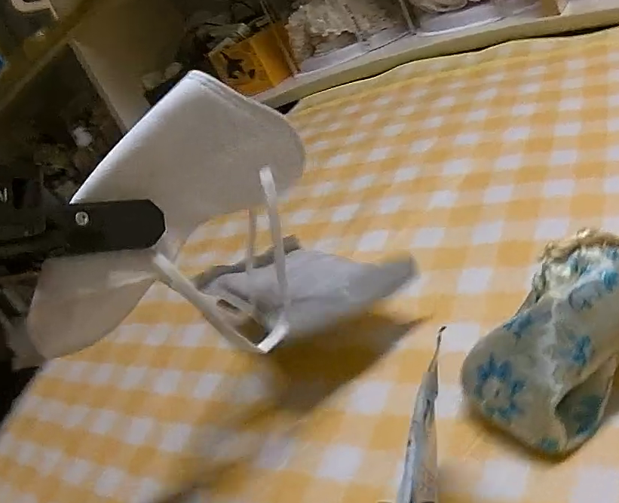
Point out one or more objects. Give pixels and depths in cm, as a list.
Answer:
- floral pouch [564, 359]: 18.8 cm

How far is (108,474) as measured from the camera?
31.9cm

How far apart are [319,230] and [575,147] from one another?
19.4cm

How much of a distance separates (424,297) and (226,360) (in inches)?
5.22

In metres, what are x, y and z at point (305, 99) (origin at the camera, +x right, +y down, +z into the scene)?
(-0.010, -0.201, 0.722)

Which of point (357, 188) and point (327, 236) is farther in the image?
point (357, 188)

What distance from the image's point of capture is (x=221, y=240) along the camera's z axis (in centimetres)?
48.1

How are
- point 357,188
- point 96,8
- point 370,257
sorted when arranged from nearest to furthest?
point 370,257 → point 357,188 → point 96,8

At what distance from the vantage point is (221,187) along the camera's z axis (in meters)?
0.224

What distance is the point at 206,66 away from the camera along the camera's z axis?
34.42 inches

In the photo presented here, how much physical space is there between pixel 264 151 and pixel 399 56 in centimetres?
48.4

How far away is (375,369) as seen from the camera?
0.936 feet

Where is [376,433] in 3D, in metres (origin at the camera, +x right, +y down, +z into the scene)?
(0.031, 0.085, 0.253)

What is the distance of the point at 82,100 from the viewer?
129.8cm

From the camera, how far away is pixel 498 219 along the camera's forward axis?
1.088 ft

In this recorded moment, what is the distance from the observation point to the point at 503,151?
389 mm

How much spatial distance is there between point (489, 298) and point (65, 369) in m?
0.352

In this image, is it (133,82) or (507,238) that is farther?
(133,82)
